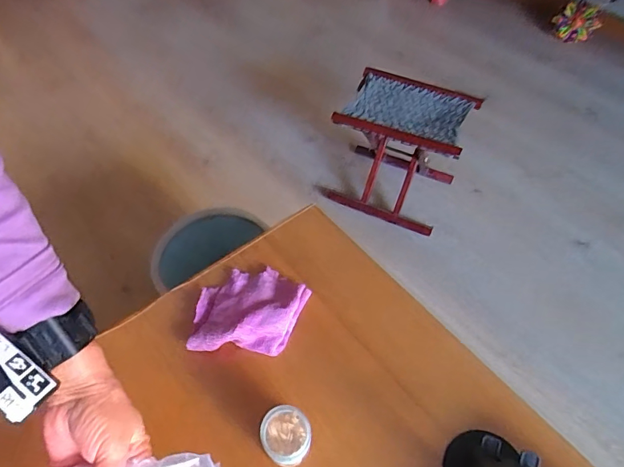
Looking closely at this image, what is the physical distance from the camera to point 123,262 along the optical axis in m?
1.254

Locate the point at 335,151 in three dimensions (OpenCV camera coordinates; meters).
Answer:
(0.079, -0.275, 1.458)

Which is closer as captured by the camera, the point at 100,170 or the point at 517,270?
the point at 517,270

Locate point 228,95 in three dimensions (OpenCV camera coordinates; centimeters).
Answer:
(-30.8, -50.8, 160.9)

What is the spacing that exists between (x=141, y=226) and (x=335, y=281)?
2.688 feet

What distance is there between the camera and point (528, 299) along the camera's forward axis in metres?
1.124

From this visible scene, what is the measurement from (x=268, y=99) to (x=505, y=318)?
1041 mm

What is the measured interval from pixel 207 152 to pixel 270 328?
944 millimetres

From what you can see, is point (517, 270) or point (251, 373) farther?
point (517, 270)

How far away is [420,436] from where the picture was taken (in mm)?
499

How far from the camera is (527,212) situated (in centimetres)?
127.5

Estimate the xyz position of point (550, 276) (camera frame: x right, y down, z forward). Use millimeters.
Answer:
(635, 115, 1160)

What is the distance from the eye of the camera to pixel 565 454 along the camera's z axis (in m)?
0.468

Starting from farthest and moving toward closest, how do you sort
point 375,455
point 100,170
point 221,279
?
point 100,170 → point 221,279 → point 375,455

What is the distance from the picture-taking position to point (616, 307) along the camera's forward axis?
111.3 cm

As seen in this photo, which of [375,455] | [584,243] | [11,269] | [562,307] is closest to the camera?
[11,269]

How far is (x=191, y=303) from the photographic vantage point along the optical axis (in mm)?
611

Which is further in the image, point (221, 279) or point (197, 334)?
point (221, 279)

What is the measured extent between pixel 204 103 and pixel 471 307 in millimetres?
1158

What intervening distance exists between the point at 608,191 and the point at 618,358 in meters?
0.538

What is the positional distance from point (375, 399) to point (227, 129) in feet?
3.733

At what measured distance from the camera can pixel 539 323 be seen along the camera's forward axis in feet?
3.527

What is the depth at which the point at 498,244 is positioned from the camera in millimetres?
1233
